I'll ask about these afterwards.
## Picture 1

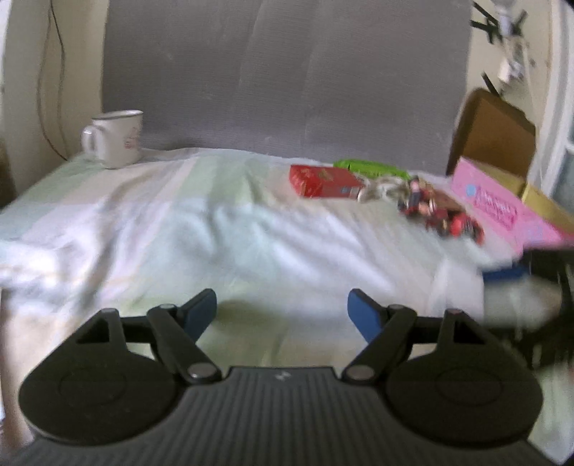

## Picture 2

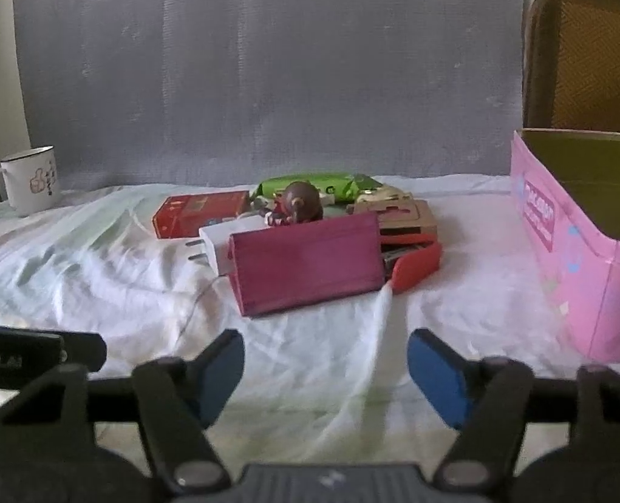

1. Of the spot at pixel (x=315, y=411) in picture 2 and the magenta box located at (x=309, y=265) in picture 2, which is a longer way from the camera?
magenta box located at (x=309, y=265) in picture 2
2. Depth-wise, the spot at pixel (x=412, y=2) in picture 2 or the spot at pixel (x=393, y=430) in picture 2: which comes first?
spot at pixel (x=393, y=430) in picture 2
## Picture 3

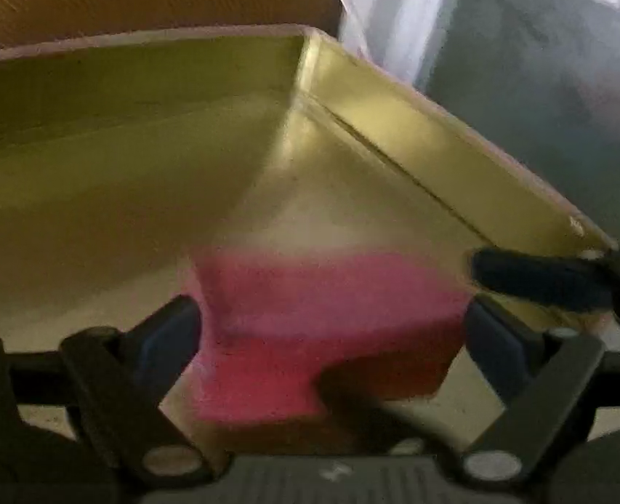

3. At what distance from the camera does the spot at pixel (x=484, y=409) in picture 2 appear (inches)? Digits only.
3
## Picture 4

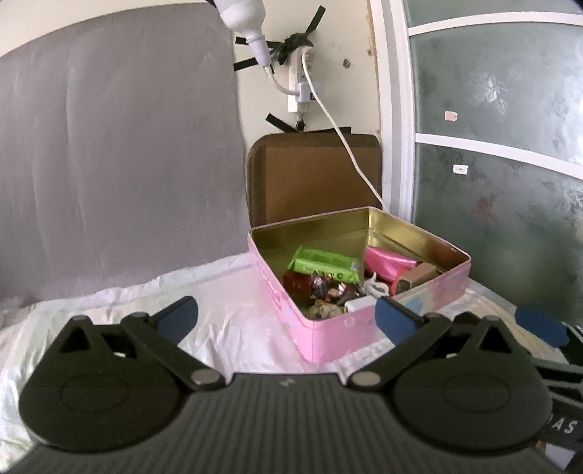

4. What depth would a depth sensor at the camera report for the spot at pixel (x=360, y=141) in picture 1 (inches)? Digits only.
19
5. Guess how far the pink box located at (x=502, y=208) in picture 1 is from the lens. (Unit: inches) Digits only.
13
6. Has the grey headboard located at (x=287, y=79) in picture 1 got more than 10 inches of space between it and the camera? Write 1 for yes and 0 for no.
1
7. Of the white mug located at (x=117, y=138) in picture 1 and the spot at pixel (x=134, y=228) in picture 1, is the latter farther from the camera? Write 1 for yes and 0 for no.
0
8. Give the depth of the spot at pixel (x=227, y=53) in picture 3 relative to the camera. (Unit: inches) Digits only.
15
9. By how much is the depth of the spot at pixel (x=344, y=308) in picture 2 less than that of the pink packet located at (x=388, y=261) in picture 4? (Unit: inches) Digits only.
7
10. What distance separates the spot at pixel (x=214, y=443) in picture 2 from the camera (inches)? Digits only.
7
